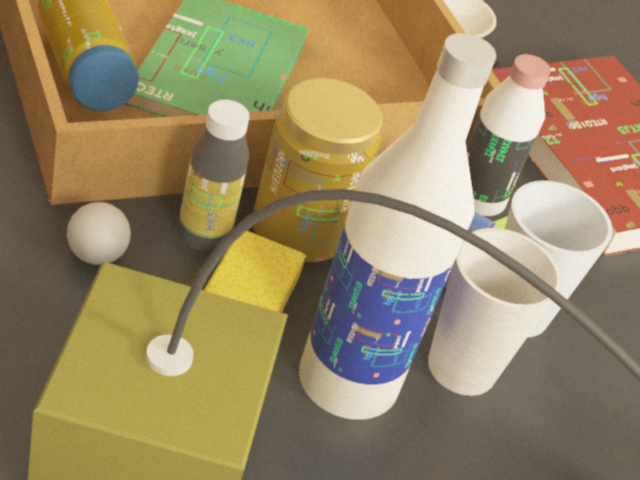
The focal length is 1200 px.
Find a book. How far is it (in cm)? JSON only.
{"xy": [217, 60], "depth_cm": 109.4}
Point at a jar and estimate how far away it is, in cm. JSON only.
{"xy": [90, 52], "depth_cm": 96.6}
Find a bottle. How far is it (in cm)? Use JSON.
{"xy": [397, 247], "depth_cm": 73.9}
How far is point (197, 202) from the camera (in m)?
0.913
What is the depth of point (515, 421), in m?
0.890
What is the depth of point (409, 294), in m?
0.768
